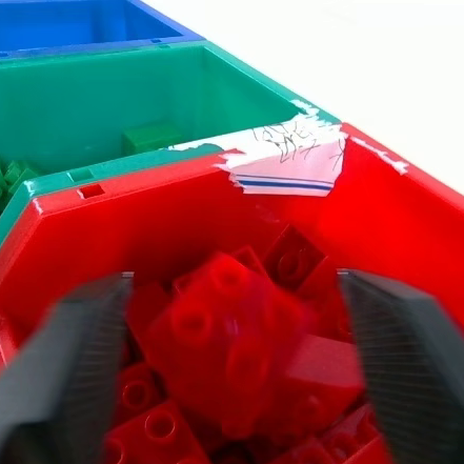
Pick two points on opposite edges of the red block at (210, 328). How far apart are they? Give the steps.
True size: about 3.8 cm
Endpoints: (170, 302), (281, 376)
Size in the image = sqrt((281 - 170)^2 + (376 - 302)^2) = 133 px
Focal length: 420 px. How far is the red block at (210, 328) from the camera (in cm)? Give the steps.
Distance = focal length * true size / size in the image = 420 * 3.8 / 133 = 12.0 cm
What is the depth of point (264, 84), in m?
0.213
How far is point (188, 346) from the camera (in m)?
0.115
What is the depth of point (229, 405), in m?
0.117
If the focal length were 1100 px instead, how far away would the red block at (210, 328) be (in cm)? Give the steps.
Distance = focal length * true size / size in the image = 1100 * 3.8 / 133 = 31.4 cm
